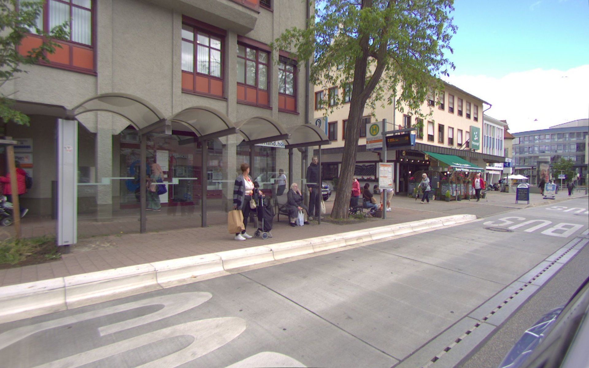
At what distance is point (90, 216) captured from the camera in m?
9.06

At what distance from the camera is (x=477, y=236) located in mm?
7958

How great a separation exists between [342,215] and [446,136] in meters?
22.8

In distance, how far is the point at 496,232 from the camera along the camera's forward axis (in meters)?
8.68

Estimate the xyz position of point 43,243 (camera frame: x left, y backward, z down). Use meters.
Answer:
(4.70, -5.78, 1.15)

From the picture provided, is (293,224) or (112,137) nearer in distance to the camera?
(293,224)

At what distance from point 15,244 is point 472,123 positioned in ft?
120

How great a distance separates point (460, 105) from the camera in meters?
30.2

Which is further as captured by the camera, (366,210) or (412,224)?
(366,210)

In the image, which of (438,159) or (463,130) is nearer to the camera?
(438,159)

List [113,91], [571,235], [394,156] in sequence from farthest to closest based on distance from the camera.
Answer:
1. [394,156]
2. [571,235]
3. [113,91]

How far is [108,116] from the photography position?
848cm

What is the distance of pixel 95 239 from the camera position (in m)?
6.25

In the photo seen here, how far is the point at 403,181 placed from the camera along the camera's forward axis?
24.8 m

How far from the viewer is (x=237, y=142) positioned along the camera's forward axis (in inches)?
444

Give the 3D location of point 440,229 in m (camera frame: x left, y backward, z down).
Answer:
(-4.33, -8.81, 1.36)

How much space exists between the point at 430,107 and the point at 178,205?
22.8 meters

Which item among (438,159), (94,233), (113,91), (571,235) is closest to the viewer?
(113,91)

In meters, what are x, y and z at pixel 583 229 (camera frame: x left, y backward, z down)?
(-9.41, -9.79, 1.52)

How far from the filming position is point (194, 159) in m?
12.7

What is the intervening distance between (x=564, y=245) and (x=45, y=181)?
1434 centimetres

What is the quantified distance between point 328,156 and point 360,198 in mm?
17043

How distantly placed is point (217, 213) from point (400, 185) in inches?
636
